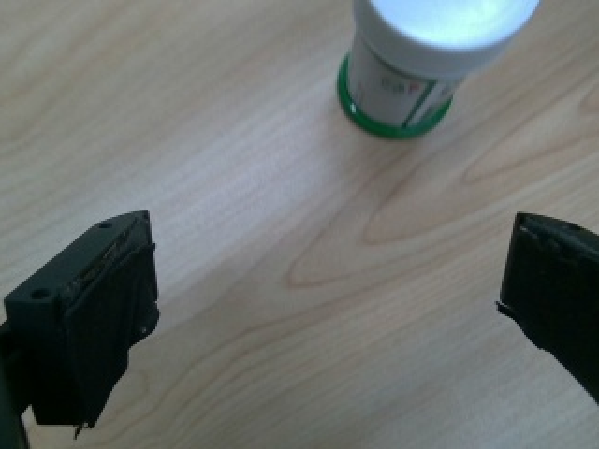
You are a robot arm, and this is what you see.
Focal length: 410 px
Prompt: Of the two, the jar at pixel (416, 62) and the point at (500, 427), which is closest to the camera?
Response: The jar at pixel (416, 62).

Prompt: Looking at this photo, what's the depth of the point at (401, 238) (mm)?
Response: About 131 millimeters.

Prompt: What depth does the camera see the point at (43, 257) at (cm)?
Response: About 12.9 centimeters.

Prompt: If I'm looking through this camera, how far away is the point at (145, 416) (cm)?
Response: About 12.1 centimeters.

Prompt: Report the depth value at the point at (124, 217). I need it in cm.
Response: About 8.9 centimeters.

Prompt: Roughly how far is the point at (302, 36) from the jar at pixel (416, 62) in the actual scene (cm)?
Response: About 6.6 centimeters.

